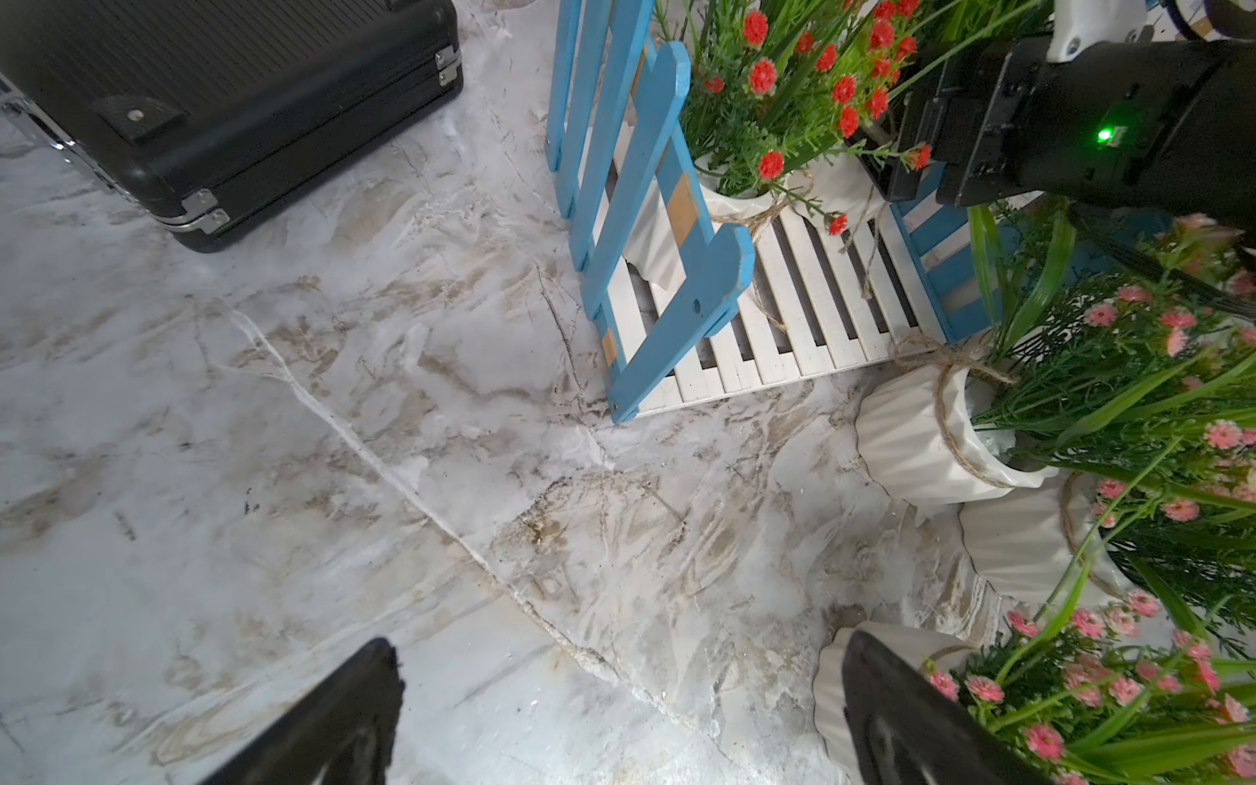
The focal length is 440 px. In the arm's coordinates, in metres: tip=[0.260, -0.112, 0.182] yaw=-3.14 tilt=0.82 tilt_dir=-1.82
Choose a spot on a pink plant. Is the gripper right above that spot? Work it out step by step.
Pink plant: at (1044, 740)
Where the gripper would land: (543, 598)
Gap right in the picture ≈ 0.156 m
Gap up in the picture ≈ -0.035 m
Picture right, in the arm's axes = (cos(yaw), sin(yaw)) = (cos(-3.14), sin(-3.14)) = (-1.000, -0.002)
Picture up, in the arm's axes = (-sin(yaw), cos(yaw)) = (0.002, -1.000)
Move = gap right × picture right + gap up × picture up = 0.156 × (-1.000, -0.002) + (-0.035) × (0.002, -1.000) = (-0.156, 0.035) m
New position = tip + move = (0.260, -0.112) + (-0.156, 0.035) = (0.104, -0.077) m
Length of the move = √((-0.156)² + 0.035²) = 0.160 m
Lined up (within 0.02 m)? 0.160 ≥ 0.02, so no
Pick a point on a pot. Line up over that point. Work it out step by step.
Pot: at (926, 456)
Where the gripper would land: (543, 598)
Gap right in the picture ≈ 0.230 m
Gap up in the picture ≈ 0.078 m
Picture right, in the arm's axes = (cos(yaw), sin(yaw)) = (cos(-3.14), sin(-3.14)) = (-1.000, -0.002)
Picture up, in the arm's axes = (-sin(yaw), cos(yaw)) = (0.002, -1.000)
Move = gap right × picture right + gap up × picture up = 0.230 × (-1.000, -0.002) + 0.078 × (0.002, -1.000) = (-0.230, -0.078) m
New position = tip + move = (0.260, -0.112) + (-0.230, -0.078) = (0.030, -0.190) m
Length of the move = √((-0.230)² + (-0.078)²) = 0.243 m
Lined up to begin with (within 0.02 m)? 0.243 ≥ 0.02, so no
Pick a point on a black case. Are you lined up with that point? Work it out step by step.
Black case: at (203, 102)
Where the gripper would land: (543, 598)
Gap right in the picture ≈ -0.184 m
Gap up in the picture ≈ 0.218 m
Picture right, in the arm's axes = (cos(yaw), sin(yaw)) = (cos(-3.14), sin(-3.14)) = (-1.000, -0.002)
Picture up, in the arm's axes = (-sin(yaw), cos(yaw)) = (0.002, -1.000)
Move = gap right × picture right + gap up × picture up = -0.184 × (-1.000, -0.002) + 0.218 × (0.002, -1.000) = (0.184, -0.218) m
New position = tip + move = (0.260, -0.112) + (0.184, -0.218) = (0.444, -0.330) m
Length of the move = √(0.184² + (-0.218)²) = 0.285 m
Lined up (within 0.02 m)? 0.285 ≥ 0.02, so no
